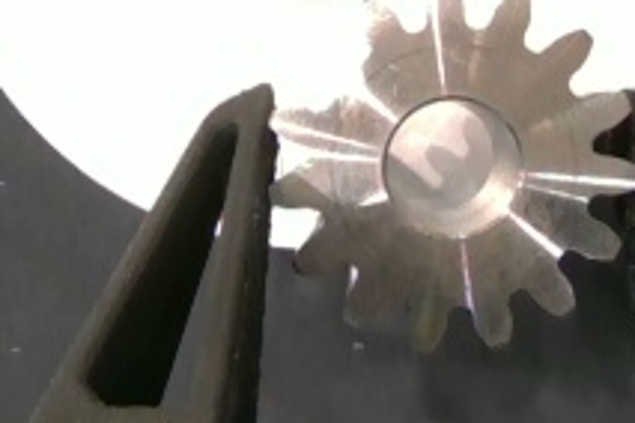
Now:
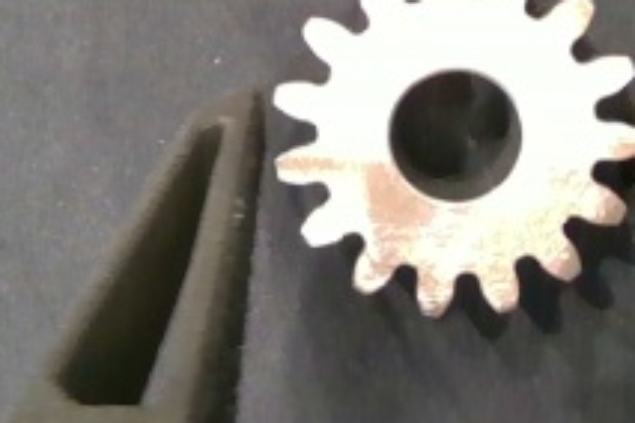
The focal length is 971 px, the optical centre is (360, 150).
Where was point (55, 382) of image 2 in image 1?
on the gripper
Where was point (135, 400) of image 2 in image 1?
on the gripper
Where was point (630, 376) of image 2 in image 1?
out of view
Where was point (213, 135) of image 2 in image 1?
on the gripper
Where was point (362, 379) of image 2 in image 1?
out of view
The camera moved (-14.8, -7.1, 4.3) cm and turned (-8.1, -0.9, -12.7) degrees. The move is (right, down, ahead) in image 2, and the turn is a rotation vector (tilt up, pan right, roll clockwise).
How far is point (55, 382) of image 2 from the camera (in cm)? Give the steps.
Same point in image 1: it moves with the camera, so can't triangulate
Depth by eye ≈ 7.8 cm
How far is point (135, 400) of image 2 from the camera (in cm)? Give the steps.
Same point in image 1: it moves with the camera, so can't triangulate
Depth by eye ≈ 8.5 cm
